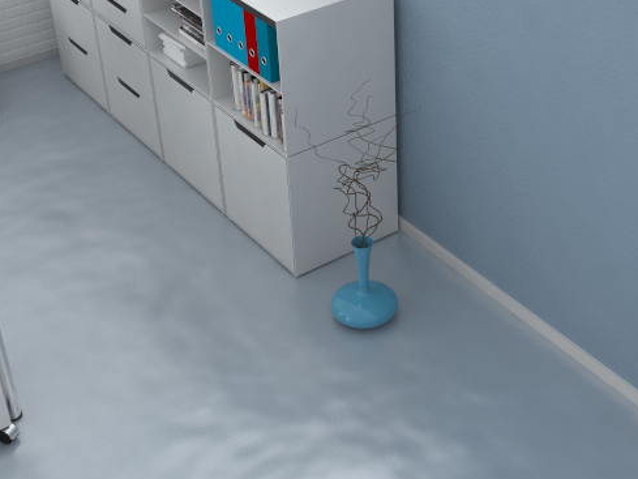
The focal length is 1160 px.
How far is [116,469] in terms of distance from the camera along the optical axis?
398 centimetres

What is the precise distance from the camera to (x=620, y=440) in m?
3.92

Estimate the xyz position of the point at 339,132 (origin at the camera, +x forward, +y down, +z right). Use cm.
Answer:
(452, -42, 8)

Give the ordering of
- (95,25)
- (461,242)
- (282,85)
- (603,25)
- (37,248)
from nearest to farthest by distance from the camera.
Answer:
(603,25)
(282,85)
(461,242)
(37,248)
(95,25)

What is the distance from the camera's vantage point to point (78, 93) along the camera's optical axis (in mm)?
6151

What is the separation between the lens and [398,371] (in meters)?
4.27

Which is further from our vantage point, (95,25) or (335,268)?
(95,25)

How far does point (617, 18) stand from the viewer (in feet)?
11.3

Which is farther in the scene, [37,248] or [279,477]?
[37,248]

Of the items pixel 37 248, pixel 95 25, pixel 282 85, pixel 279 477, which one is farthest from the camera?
pixel 95 25

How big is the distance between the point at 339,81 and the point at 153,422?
1419 mm

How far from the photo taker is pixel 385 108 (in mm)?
4600

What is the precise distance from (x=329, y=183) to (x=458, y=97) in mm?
655

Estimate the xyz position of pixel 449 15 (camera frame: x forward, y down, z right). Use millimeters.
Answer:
(4148, -816, 473)

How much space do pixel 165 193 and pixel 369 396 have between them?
5.37 feet

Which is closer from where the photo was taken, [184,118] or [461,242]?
[461,242]

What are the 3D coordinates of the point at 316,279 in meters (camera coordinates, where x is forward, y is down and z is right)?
(4.74, 0.16, -0.01)

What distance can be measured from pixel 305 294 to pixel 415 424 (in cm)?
85

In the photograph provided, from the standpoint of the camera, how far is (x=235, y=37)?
14.6ft

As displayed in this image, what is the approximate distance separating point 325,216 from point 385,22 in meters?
0.83

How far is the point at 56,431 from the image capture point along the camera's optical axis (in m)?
4.14

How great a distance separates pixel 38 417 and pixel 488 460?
62.3 inches

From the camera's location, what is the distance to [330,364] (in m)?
4.33
